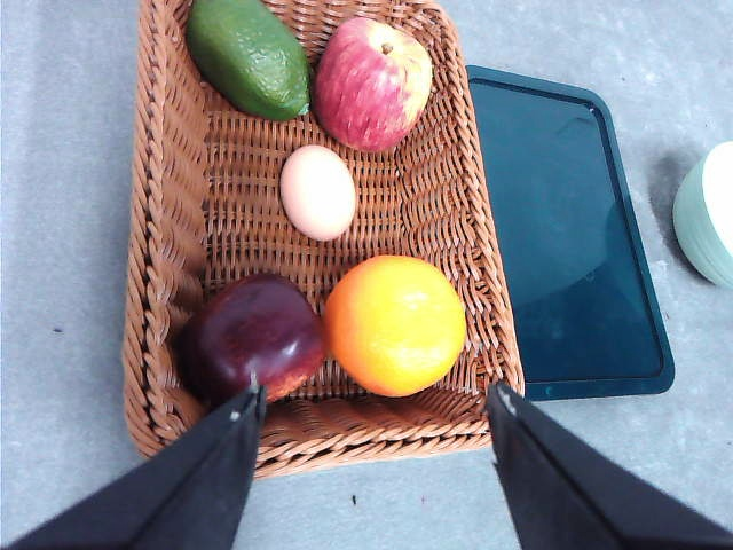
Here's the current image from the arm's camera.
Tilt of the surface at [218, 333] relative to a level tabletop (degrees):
33
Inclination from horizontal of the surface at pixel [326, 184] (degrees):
8
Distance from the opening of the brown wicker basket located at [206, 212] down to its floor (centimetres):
5.5
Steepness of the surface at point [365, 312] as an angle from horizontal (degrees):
33
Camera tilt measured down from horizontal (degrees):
63
